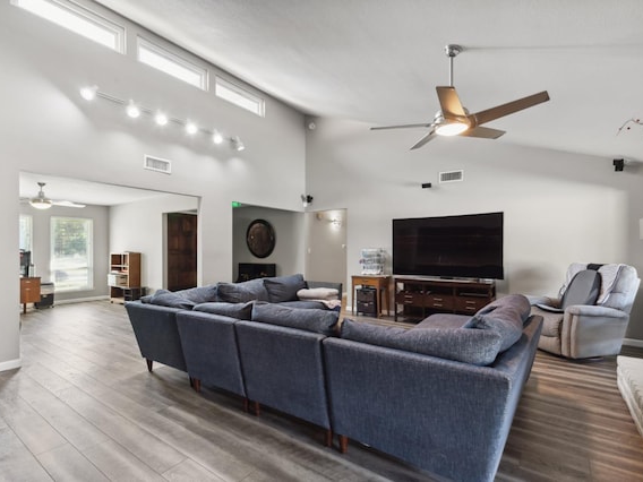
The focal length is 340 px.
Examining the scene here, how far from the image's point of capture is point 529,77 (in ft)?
9.36

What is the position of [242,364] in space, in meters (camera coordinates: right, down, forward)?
(-0.58, 0.92, 2.54)

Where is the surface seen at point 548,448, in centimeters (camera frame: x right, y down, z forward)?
(140, 128, 217)

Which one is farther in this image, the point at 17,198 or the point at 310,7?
the point at 17,198

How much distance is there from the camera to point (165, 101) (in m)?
5.13

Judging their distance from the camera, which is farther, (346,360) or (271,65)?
(271,65)

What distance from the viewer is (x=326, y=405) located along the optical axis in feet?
6.92

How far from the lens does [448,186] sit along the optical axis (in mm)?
5976

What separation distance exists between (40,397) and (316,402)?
2.42 meters

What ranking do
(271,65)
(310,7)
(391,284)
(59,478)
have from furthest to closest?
(391,284)
(271,65)
(310,7)
(59,478)

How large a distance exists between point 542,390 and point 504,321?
5.52ft

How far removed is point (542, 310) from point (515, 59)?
302cm

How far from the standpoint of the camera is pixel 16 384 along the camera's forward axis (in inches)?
122

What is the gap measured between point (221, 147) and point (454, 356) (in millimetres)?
5372

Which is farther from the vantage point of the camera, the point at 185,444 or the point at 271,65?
the point at 271,65

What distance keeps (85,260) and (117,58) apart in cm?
546

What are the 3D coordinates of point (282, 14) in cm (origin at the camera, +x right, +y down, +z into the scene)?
(-34, -195, 295)

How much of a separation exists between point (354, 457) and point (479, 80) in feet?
10.5

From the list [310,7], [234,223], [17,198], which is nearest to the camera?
[310,7]

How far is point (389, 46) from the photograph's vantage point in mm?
2896

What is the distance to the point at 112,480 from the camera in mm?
1828

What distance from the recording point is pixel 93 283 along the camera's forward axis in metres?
8.18

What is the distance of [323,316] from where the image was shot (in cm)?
220
